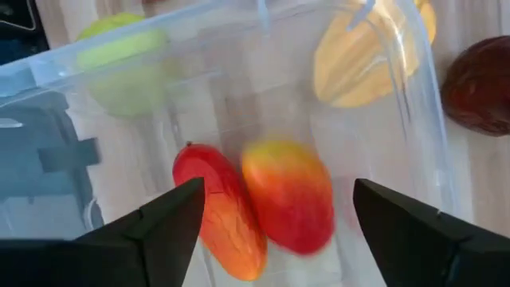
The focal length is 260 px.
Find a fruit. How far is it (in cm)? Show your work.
Location: (285, 174)
Opposite edges: (274, 140), (312, 253)
Span in pixels = sqrt((312 - 274)^2 + (253 - 140)^2) = 119 px
Physical span: about 9.0 cm
Depth = focal length * physical span / span in pixels = 260 * 9.0 / 119 = 19.7 cm
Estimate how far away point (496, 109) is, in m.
0.171
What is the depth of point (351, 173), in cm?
24.4
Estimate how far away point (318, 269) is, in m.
0.260
